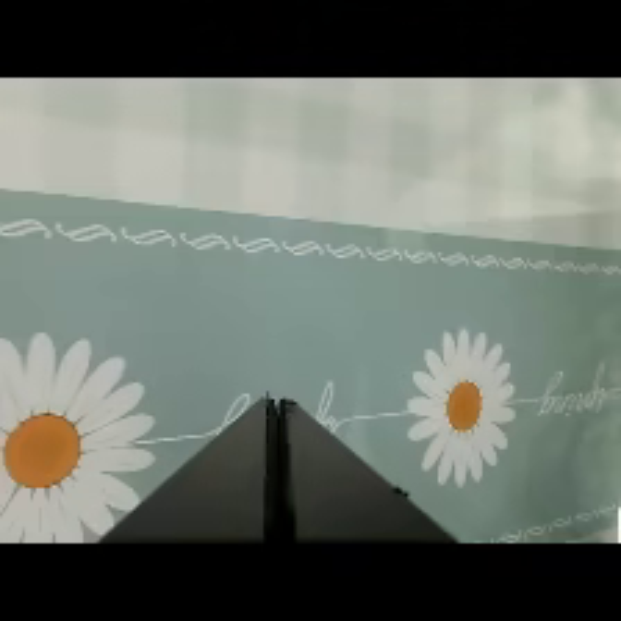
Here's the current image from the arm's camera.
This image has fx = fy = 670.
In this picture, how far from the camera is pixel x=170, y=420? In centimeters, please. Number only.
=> 37.3
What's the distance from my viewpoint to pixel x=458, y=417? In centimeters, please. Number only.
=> 50.7
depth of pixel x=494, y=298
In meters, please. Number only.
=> 0.528
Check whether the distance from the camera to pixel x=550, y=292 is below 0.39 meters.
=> no
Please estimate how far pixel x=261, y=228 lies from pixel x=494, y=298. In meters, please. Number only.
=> 0.221
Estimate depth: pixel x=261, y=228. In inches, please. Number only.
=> 16.0
